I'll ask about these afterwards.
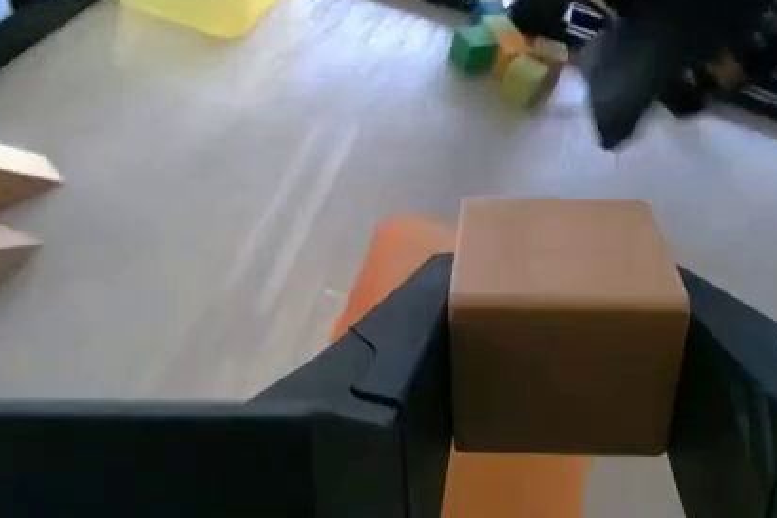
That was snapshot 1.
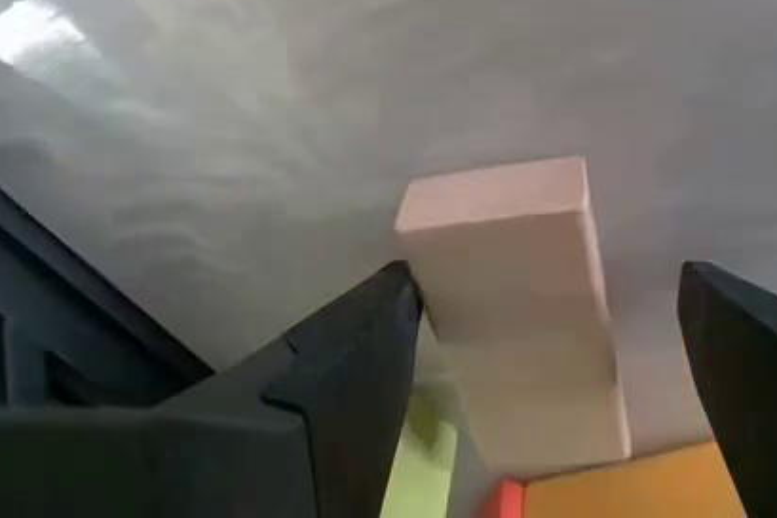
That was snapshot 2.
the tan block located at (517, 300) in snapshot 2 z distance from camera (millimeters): 102
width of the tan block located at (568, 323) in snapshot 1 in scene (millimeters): 31
